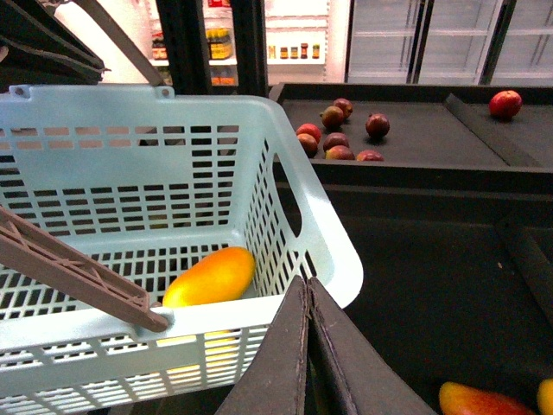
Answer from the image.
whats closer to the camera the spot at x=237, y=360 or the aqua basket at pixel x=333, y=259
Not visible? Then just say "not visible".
the aqua basket at pixel x=333, y=259
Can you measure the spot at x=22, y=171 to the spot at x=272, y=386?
roughly 42.6 centimeters
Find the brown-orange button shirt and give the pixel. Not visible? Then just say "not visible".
not visible
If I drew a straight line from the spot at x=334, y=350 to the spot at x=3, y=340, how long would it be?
roughly 16.4 centimeters
